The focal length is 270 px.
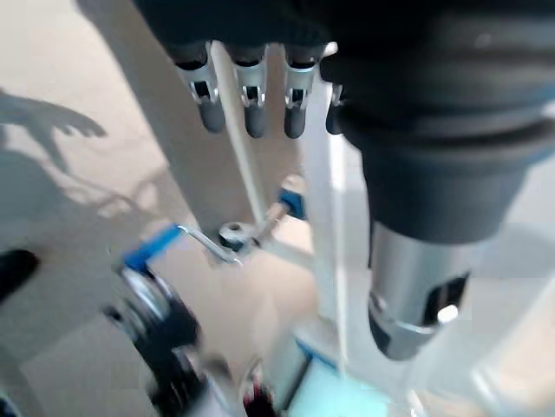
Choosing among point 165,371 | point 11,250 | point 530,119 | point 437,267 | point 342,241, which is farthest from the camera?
point 11,250

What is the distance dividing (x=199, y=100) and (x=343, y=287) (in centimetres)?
30.1

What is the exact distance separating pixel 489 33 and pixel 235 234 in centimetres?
82.0

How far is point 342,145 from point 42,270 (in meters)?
0.603

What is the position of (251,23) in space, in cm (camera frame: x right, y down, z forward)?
(-0.8, -4.7, 6.4)

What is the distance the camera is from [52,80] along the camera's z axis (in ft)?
1.483

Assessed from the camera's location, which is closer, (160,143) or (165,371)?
(165,371)

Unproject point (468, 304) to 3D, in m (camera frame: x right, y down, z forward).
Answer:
(0.190, 0.083, 0.280)

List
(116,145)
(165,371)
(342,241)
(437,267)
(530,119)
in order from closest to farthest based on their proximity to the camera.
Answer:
(530,119) → (437,267) → (165,371) → (342,241) → (116,145)

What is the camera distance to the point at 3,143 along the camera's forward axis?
425 millimetres

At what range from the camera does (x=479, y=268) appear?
0.253 m

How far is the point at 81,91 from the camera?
490 millimetres

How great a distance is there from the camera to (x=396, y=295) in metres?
0.088

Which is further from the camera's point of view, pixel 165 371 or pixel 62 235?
pixel 62 235

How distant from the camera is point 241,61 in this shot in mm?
140

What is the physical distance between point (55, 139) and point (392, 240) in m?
0.611

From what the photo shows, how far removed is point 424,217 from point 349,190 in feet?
0.739

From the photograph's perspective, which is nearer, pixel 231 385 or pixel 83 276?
pixel 231 385

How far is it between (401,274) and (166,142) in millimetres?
677

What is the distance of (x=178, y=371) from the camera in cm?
26.5

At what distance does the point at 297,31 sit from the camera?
0.064 m

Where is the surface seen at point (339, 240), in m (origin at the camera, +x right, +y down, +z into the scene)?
(0.067, 0.020, 0.329)

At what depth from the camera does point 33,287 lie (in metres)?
0.515
